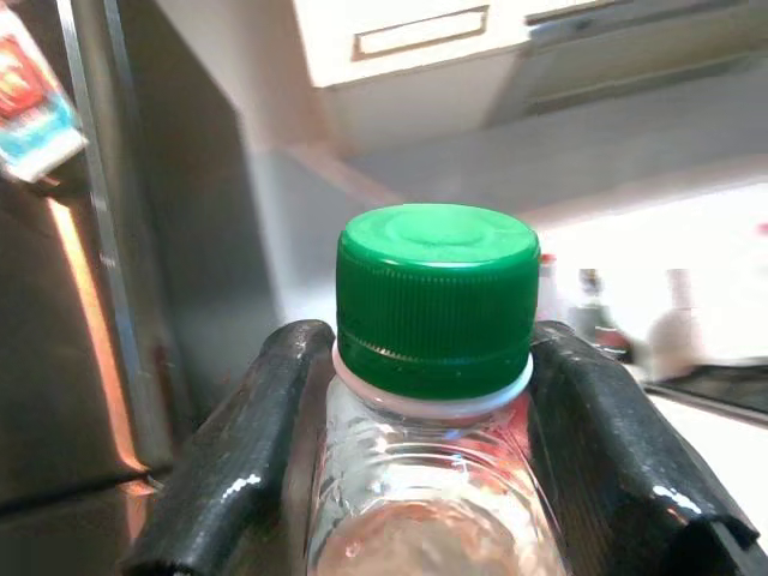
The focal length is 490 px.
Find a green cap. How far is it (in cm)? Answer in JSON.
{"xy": [438, 279], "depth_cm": 6.2}
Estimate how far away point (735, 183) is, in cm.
91.2
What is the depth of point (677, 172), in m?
0.911
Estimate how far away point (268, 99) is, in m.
0.899
